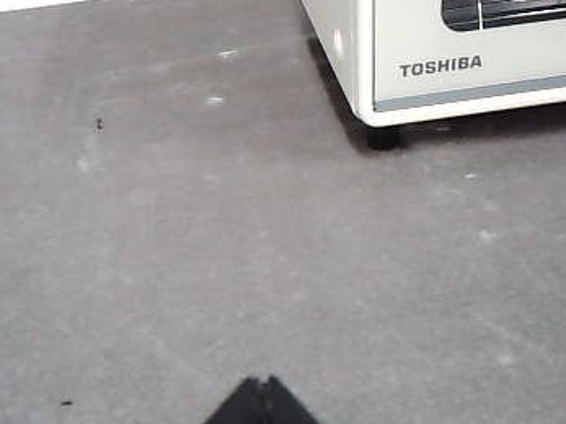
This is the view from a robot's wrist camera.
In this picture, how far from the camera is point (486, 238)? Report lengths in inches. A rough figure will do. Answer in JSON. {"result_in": 13}
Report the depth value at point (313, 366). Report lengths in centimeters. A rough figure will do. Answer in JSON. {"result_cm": 28}
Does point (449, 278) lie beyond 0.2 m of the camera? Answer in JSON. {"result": true}
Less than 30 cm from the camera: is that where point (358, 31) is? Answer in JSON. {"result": false}
